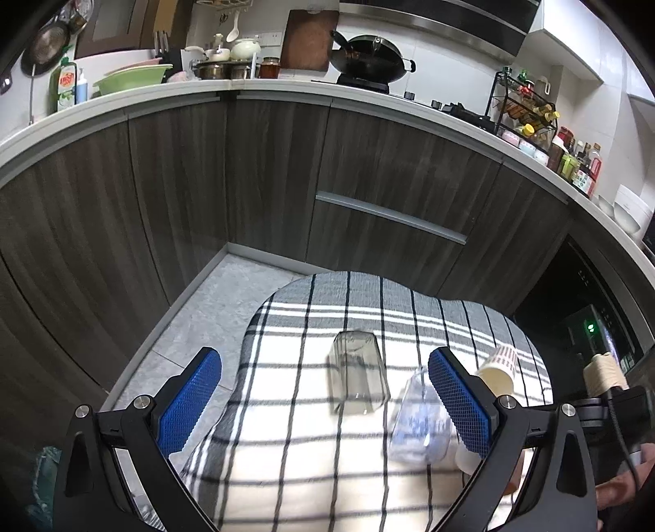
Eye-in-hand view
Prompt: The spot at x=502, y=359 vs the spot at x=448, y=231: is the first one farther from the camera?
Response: No

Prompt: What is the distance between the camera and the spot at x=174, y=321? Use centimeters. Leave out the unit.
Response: 87.0

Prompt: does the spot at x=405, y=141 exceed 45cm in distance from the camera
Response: Yes

